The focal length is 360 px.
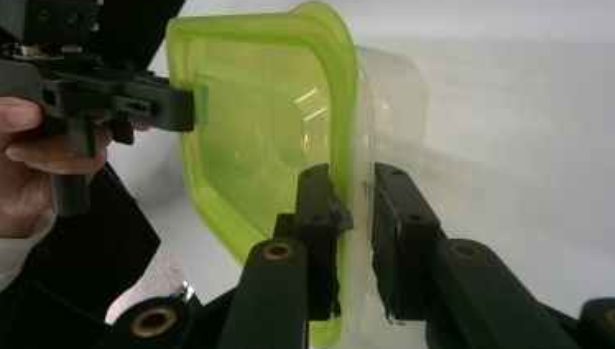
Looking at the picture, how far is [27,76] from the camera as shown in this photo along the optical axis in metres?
0.201

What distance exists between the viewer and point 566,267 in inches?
4.68

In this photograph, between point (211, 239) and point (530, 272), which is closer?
point (530, 272)

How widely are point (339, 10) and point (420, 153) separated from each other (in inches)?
5.52

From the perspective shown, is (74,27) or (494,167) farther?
(74,27)

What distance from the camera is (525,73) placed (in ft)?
0.496

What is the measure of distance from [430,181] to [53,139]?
0.237m

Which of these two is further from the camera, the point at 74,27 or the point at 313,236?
the point at 74,27

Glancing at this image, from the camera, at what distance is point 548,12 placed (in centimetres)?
15.3

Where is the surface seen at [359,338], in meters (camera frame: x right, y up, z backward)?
(0.024, -0.074, -0.161)

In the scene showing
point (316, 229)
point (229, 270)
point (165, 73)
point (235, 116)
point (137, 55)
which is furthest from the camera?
point (137, 55)

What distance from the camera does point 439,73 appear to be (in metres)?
0.181

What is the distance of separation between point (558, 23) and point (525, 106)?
4.0 centimetres

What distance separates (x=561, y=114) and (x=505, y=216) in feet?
0.150

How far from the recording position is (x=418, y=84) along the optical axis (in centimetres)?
18.5

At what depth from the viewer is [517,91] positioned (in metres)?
0.151

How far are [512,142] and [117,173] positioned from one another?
16.18 inches

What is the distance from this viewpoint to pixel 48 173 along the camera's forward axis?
25.8 centimetres

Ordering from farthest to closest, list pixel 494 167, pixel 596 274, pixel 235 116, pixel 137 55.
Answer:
1. pixel 137 55
2. pixel 235 116
3. pixel 494 167
4. pixel 596 274

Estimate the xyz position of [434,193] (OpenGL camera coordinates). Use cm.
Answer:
(5.8, -0.9, -16.0)

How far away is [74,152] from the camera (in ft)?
0.737

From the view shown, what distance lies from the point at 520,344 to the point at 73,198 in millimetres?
297

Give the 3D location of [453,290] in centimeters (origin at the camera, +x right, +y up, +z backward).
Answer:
(2.5, -2.0, -6.0)
